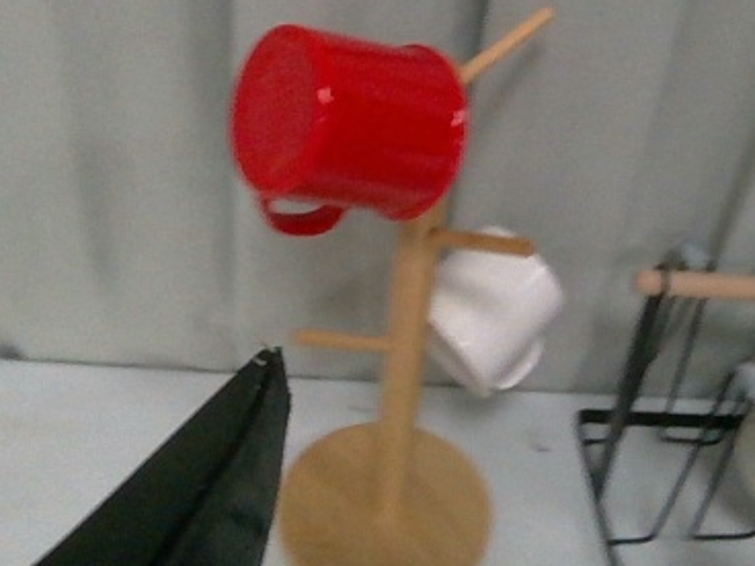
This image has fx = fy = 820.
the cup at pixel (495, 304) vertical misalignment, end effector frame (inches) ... 8 down
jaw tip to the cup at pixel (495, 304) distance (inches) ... 13
